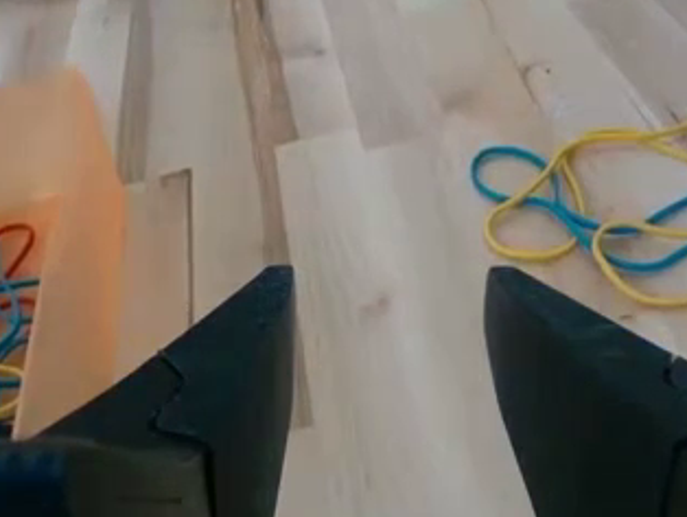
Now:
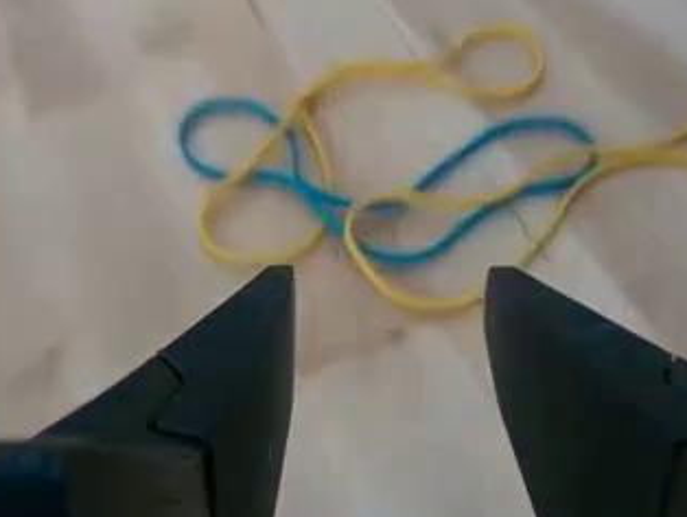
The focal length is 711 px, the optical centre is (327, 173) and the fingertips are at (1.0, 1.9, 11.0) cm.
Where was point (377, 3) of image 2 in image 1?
[625, 87]
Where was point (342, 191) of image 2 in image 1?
[591, 218]
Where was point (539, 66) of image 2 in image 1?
out of view
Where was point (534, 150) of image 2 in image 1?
out of view
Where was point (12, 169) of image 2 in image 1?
[353, 181]
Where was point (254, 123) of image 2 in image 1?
[526, 166]
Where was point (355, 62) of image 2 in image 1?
[605, 129]
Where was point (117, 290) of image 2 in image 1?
[427, 265]
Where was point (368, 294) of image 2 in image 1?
[609, 288]
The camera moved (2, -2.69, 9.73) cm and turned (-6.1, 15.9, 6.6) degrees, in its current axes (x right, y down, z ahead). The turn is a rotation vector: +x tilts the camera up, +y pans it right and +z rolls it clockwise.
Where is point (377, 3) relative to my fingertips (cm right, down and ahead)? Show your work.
In image 1: (625, 87)
Lens distortion: small, but the parallax is too slight for a reliable depth
Depth: about 26.3 cm
Right of the camera = (x - centre x) * depth / focal length = (377 - 327) * 26.3 / 711 = 1.8 cm
Down from the camera = (y - centre y) * depth / focal length = (3 - 173) * 26.3 / 711 = -6.3 cm
Offset = (right, down, depth) - fingertips = (1.8, -6.3, 26.3) - (1.0, 1.9, 11.0) = (0.8, -8.2, 15.3) cm
Would closing now pinch that exact spot? no
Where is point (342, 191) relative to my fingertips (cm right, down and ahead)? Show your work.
In image 1: (591, 218)
Lens distortion: small
Corrected for the turn = (591, 218) rotated by (6.1, -15.9, -6.6) degrees = (382, 124)
Parallax in y = 124 - 191 = -67 px
Pixels from centre = 124 - 173 = -49 px
Depth = (focal length * move down - pixels from centre * move ahead) / parallax = (711 * (-2.69) - (-49) * 9.73) / (-67) = (-1912.59 - (-476.77)) / (-67) = -1435.82 / (-67) = 21.4 cm
Right of the camera = (x - centre x) * depth / focal length = (342 - 327) * 21.4 / 711 = 0.5 cm
Down from the camera = (y - centre y) * depth / focal length = (191 - 173) * 21.4 / 711 = 0.5 cm
Offset = (right, down, depth) - fingertips = (0.5, 0.5, 21.4) - (1.0, 1.9, 11.0) = (-0.5, -1.4, 10.4) cm
Would closing now pinch that exact spot? no
